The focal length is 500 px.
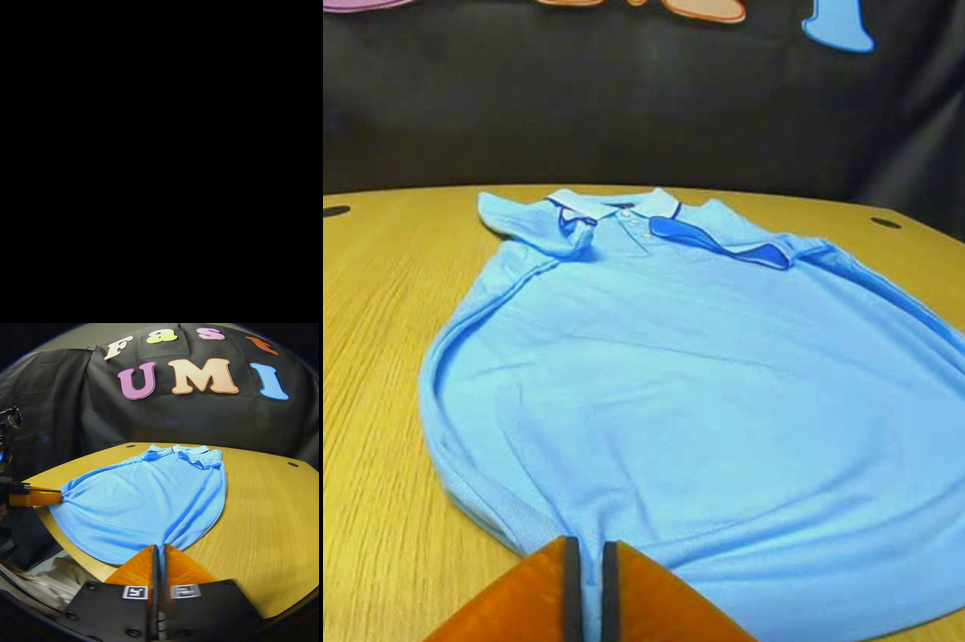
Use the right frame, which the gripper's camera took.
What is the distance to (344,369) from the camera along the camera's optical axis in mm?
232

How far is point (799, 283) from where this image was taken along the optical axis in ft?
1.321

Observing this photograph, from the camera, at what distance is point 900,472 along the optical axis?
0.653ft

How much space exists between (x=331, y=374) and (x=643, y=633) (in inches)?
8.80

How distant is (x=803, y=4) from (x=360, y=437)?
91.3cm

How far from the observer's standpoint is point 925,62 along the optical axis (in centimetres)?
74.4

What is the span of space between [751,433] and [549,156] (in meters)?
0.608

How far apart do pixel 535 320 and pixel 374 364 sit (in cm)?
10.3

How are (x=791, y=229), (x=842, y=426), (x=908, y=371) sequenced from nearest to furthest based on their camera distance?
(x=842, y=426) < (x=908, y=371) < (x=791, y=229)

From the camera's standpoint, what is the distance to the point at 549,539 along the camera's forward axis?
5.89 inches

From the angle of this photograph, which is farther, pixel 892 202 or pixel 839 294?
pixel 892 202

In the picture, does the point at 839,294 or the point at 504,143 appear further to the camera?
the point at 504,143

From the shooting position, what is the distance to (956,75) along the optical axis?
772mm

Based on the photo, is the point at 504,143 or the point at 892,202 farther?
the point at 892,202

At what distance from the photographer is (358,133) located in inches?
22.95

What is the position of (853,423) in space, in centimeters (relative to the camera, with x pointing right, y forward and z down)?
(10.9, 23.3, 5.7)

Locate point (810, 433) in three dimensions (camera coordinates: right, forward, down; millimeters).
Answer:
(82, 224, 61)

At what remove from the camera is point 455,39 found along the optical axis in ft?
1.817

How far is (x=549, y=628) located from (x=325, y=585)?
0.094m

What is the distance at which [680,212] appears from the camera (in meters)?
0.554

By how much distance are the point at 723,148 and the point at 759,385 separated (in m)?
0.609

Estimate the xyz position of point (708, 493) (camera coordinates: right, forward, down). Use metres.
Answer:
(0.027, 0.184, 0.077)

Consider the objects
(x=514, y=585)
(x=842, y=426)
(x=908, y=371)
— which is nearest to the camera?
(x=514, y=585)
